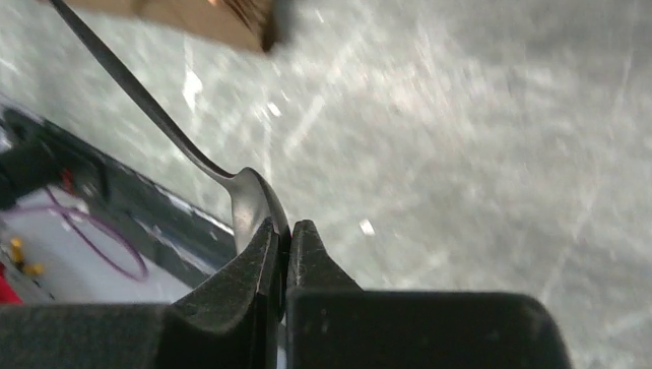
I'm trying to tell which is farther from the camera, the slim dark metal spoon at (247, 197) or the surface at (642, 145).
The surface at (642, 145), by depth.
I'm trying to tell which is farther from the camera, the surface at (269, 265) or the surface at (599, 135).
The surface at (599, 135), by depth.
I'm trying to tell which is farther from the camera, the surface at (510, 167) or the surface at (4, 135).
The surface at (4, 135), by depth.
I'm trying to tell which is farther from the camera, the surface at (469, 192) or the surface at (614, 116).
The surface at (469, 192), by depth.
